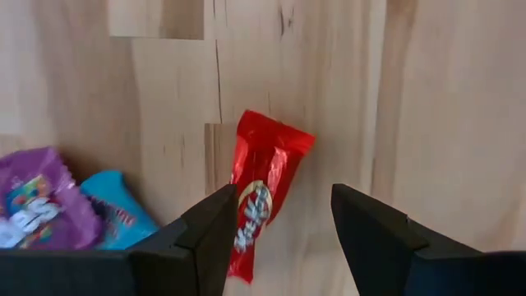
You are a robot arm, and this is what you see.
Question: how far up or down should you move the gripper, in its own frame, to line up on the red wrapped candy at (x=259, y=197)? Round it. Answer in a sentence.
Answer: Looking through the wrist camera, the vertical separation between the gripper's forward line and the red wrapped candy at (x=259, y=197) is 1 cm down.

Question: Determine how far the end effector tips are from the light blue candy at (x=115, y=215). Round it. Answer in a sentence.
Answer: The gap between the jaw tips and the light blue candy at (x=115, y=215) is about 9 cm.

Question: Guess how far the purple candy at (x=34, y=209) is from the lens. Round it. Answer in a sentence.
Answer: The camera sees the purple candy at (x=34, y=209) at a depth of 13 cm.

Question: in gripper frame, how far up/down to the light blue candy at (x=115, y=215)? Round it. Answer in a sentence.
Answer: In the gripper's frame, the vertical correction needed to align with the light blue candy at (x=115, y=215) is 2 cm down.

